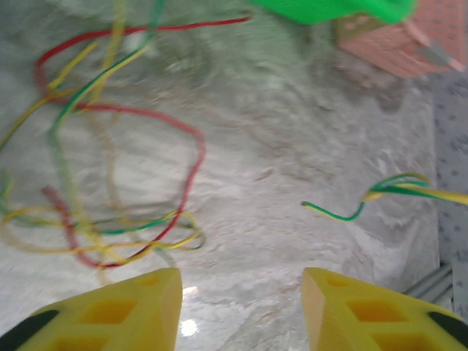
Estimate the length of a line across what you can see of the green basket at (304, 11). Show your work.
True size ~ 12.2 cm
Edges: (274, 12), (412, 12)
Size in pixels = 412 - 274 = 138 px
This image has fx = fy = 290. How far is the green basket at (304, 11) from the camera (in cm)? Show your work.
Depth = focal length * true size / size in pixels = 290 * 12.2 / 138 = 25.6 cm
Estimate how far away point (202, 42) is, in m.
0.230
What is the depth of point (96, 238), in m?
0.177
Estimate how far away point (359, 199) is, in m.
0.375
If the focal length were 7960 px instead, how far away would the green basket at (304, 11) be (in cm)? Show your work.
Depth = focal length * true size / size in pixels = 7960 * 12.2 / 138 = 703.7 cm
